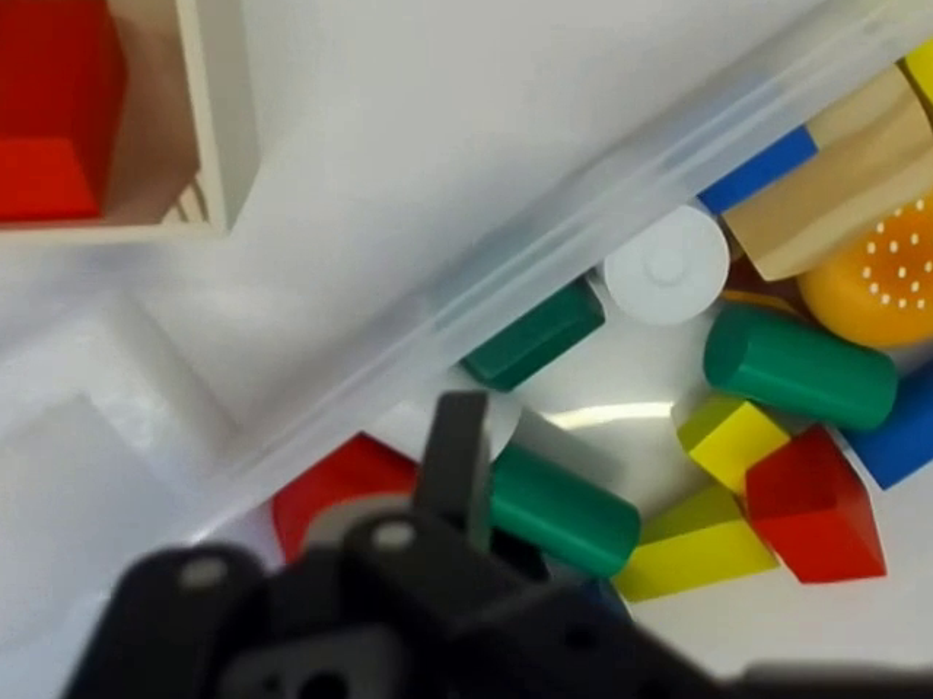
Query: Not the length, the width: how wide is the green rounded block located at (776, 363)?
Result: Best guess: 1.2 inches.
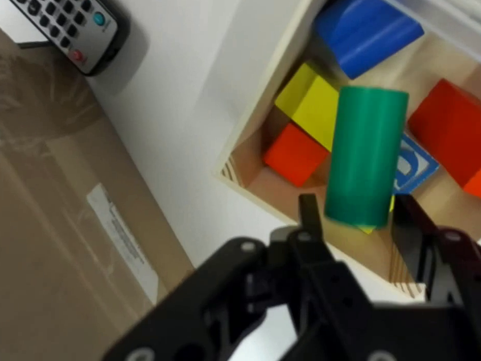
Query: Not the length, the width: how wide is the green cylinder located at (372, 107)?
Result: Best guess: 1.1 inches.
